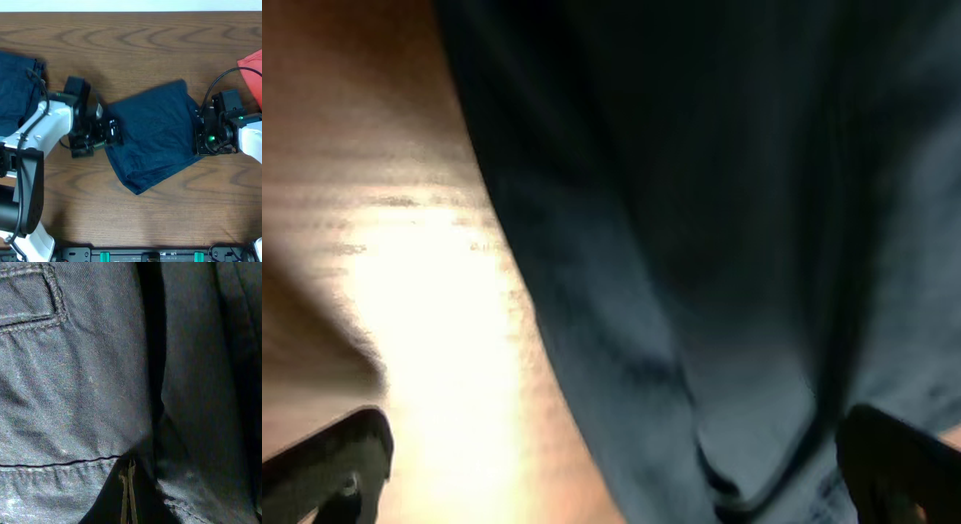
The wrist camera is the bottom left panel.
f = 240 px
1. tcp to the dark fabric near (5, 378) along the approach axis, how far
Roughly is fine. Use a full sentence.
In the gripper's forward direction, the gap from the tips to the dark fabric near (5, 378) measures 0.03 metres.
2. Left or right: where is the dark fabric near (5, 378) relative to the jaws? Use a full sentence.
Compared with the jaws, the dark fabric near (5, 378) is off to the left.
